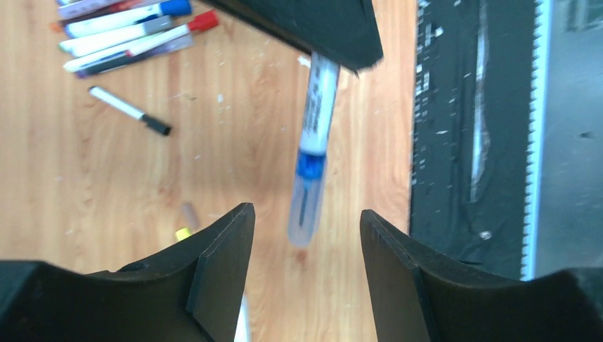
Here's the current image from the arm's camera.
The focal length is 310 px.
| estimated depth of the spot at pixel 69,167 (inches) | 14.1 |
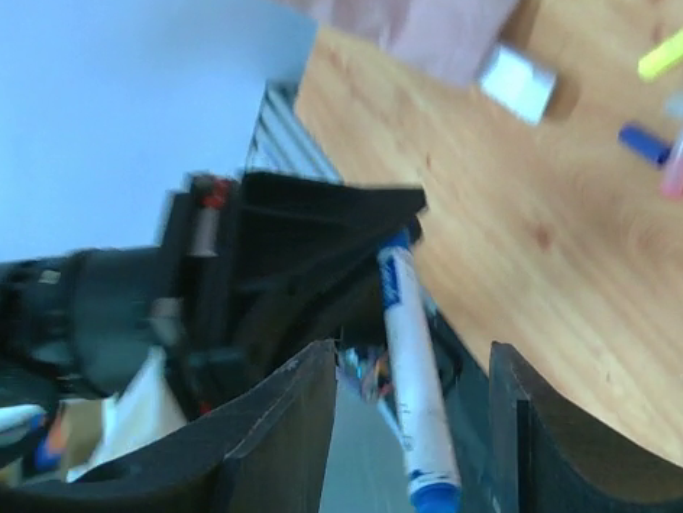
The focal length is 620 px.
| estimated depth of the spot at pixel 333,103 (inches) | 24.1 |
